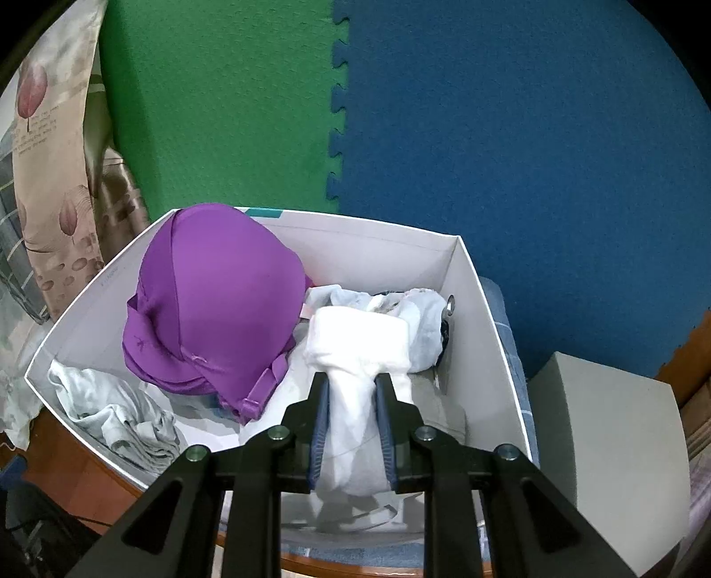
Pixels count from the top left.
Prompt: I need the actual distance from point (164, 379) to point (301, 483), not the on-screen one.
Response: I'd say 124 mm.

Prompt: I need the actual distance from point (194, 326) to point (361, 335), not the on-screen one.
Response: I'd say 96 mm.

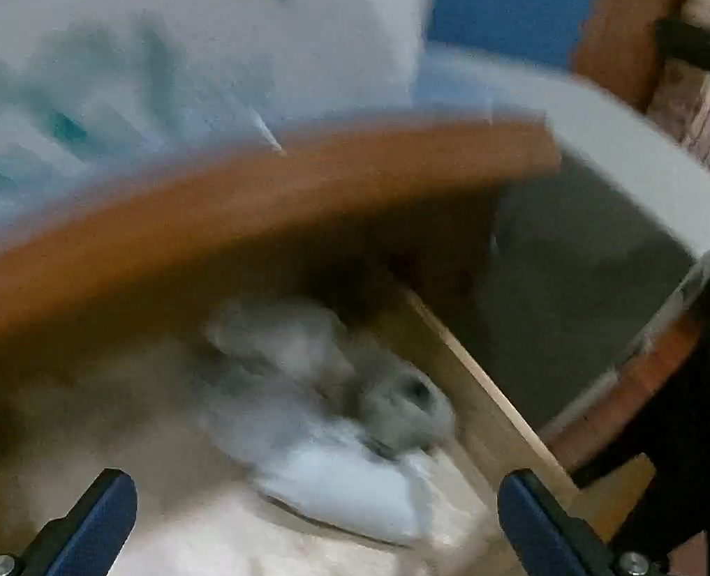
Prompt: I need the actual distance from point (347, 74) to point (64, 409), not the on-screen one.
Response: I'd say 296 mm.

Prompt: I need the actual distance from point (491, 310) to point (435, 563), not the on-screen one.
Response: I'd say 298 mm.

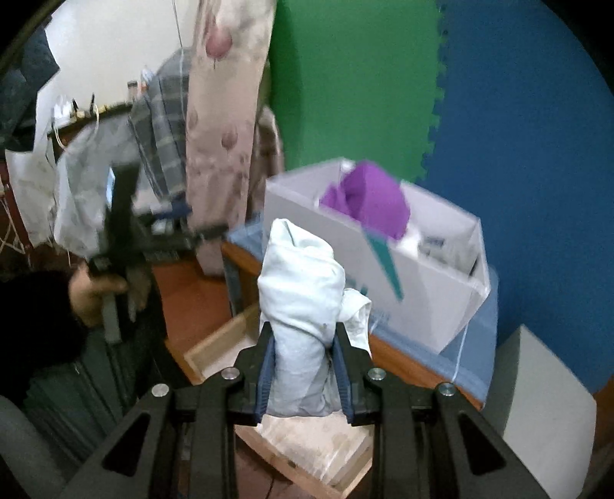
Prompt: I need the actual distance from point (264, 89) to point (130, 118), not the on-screen one.
Response: I'd say 636 mm.

Prompt: I need the actual distance from point (343, 168) to point (452, 104), not the on-screen one.
Response: I'd say 335 mm.

